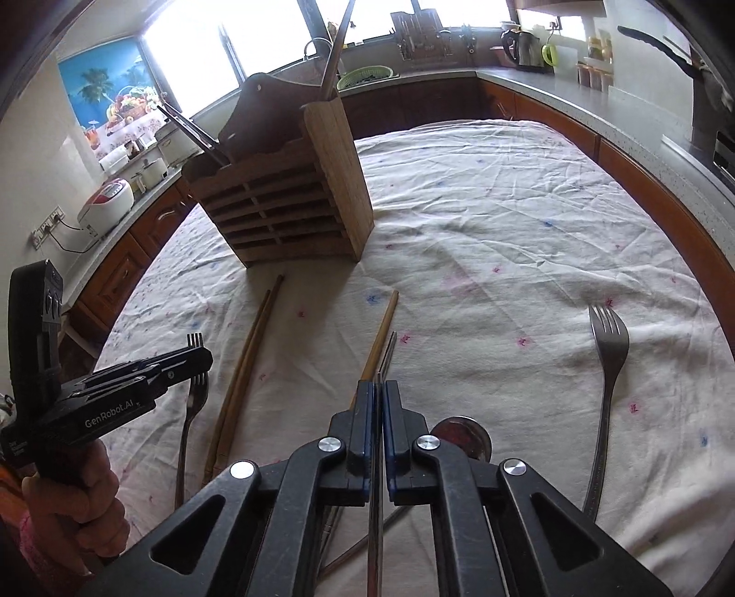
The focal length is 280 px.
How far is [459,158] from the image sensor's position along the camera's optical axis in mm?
325

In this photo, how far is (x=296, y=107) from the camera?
0.610 ft

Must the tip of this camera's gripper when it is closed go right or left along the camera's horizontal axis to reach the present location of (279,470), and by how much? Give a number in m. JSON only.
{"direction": "left", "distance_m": 0.025}

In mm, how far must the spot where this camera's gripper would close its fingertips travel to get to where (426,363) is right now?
49

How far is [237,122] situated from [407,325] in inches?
9.72

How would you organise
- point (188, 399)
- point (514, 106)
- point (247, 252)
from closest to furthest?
point (188, 399), point (247, 252), point (514, 106)

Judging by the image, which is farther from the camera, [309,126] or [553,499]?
[309,126]

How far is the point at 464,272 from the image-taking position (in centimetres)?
20.1

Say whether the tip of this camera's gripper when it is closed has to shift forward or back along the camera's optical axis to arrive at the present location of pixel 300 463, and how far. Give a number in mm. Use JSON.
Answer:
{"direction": "back", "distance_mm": 66}

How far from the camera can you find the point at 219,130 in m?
1.55

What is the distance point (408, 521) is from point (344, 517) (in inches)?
1.34

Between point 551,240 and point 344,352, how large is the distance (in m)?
0.19

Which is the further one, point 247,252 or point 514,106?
point 514,106

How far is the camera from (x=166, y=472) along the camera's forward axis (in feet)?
0.51

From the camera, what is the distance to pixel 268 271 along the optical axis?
0.27 meters

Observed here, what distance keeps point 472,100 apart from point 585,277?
1223 mm

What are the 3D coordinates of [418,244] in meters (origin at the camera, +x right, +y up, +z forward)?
(0.038, 0.060, 0.233)

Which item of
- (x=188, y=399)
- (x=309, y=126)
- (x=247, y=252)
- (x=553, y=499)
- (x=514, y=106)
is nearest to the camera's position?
(x=553, y=499)

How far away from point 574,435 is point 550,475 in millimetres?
26

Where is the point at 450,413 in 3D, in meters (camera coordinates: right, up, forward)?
(0.042, -0.053, 0.143)

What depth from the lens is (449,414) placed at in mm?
143

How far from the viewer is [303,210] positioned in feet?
0.69

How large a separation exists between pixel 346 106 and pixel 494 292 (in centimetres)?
127.7

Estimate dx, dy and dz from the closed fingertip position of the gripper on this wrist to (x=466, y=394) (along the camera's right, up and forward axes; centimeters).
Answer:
(5.0, -0.8, 1.8)

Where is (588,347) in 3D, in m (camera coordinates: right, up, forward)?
(0.133, -0.020, 0.138)

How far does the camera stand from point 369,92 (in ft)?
3.18

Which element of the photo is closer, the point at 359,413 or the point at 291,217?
the point at 359,413
